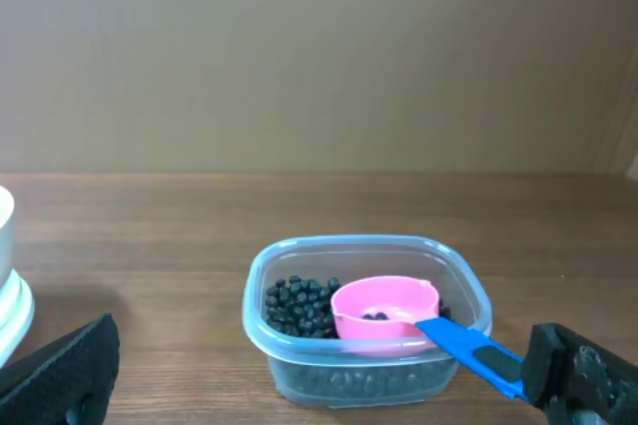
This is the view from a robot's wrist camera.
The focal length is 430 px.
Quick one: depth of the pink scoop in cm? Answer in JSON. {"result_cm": 32.4}
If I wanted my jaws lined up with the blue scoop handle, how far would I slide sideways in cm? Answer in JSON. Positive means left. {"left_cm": -8.0}
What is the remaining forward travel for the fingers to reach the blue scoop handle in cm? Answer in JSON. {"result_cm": 8.7}
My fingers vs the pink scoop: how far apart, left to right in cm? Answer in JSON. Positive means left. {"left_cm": -5.5}
